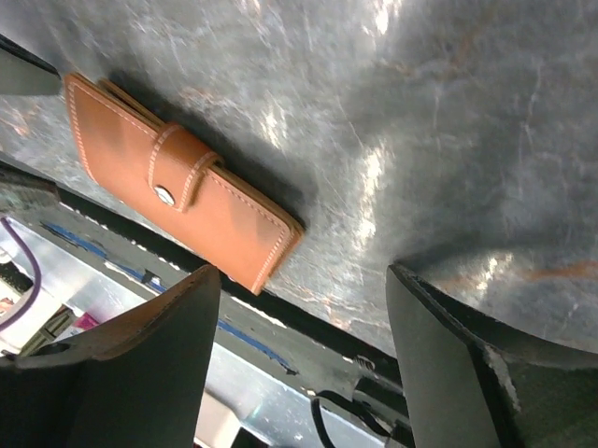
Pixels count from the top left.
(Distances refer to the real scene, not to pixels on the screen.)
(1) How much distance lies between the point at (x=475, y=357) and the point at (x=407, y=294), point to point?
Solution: approx. 4.8 centimeters
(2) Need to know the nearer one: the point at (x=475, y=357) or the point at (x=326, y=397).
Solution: the point at (x=475, y=357)
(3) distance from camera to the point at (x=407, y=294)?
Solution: approx. 11.9 centimeters
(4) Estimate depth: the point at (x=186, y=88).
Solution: approx. 14.2 centimeters
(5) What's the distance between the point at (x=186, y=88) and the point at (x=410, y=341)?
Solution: approx. 11.2 centimeters
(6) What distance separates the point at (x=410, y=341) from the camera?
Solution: approx. 11.6 centimeters
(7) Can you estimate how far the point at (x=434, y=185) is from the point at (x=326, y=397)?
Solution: approx. 22.6 centimeters
